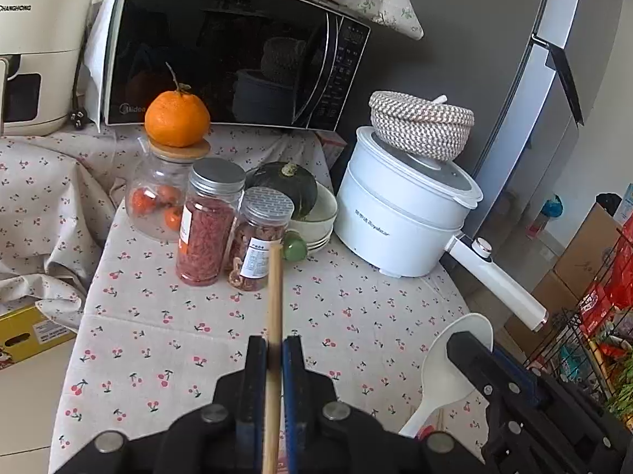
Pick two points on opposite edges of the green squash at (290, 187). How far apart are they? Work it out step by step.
True size: about 9.7 cm
Opposite edges: (257, 167), (315, 203)
Apparent size = sqrt((315 - 257)^2 + (203 - 167)^2) = 68 px
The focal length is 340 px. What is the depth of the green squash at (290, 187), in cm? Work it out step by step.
Depth = focal length * true size / apparent size = 340 * 9.7 / 68 = 48.5 cm
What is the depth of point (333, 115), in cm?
62.2
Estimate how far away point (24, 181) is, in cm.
37.9
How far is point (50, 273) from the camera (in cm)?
49.9
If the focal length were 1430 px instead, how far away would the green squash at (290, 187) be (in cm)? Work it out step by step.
Depth = focal length * true size / apparent size = 1430 * 9.7 / 68 = 204.0 cm
